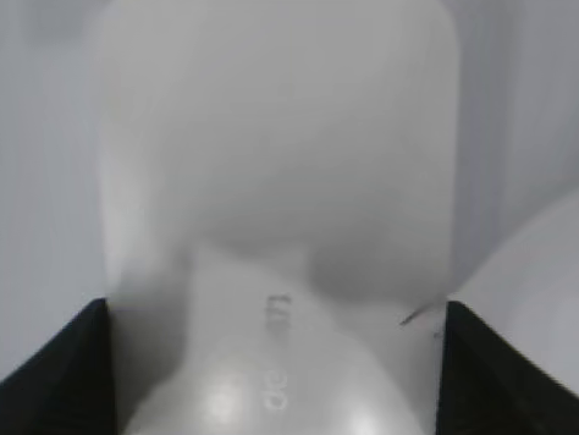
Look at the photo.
What's the distance from my viewpoint to point (166, 103)? Report lengths in mm. A rough figure will do. Answer: 97 mm
Estimate the camera's range to point (279, 428). Report lengths in mm. A rough figure will do. Answer: 112 mm
What's the z-distance of point (194, 47) from the camera? Report lengths in mm. A rough figure will do. Answer: 95 mm
What distance separates point (571, 81) from the camera? Report lengths in mm. A rough figure will do. Answer: 116 mm
Point (87, 203) is how far from the camera? Report lengths in mm. A rough figure will do. Answer: 125 mm
depth from camera for point (525, 1)
Report lengths in mm. A rough figure will do. Answer: 112 mm
